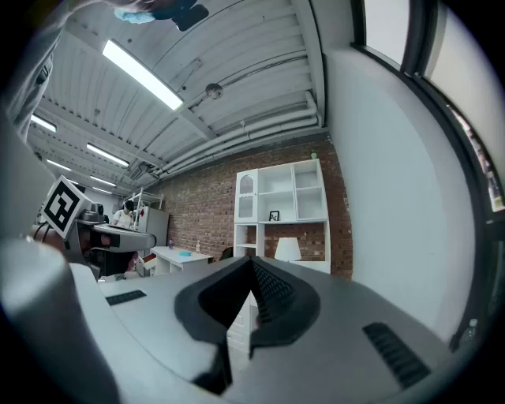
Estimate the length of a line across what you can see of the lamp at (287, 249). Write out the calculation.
Physical size: about 18.5 cm
Edge pixels: (276, 249), (299, 249)
Size in the image = 299 - 276 = 23 px
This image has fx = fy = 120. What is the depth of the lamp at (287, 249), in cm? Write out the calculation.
Distance = focal length * physical size / size in the image = 120 * 18.5 / 23 = 96.5 cm
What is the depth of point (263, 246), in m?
1.37
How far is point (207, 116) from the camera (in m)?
1.70
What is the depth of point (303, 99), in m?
1.36
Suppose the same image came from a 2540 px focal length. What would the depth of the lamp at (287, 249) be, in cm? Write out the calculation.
Distance = focal length * physical size / size in the image = 2540 * 18.5 / 23 = 2043.0 cm
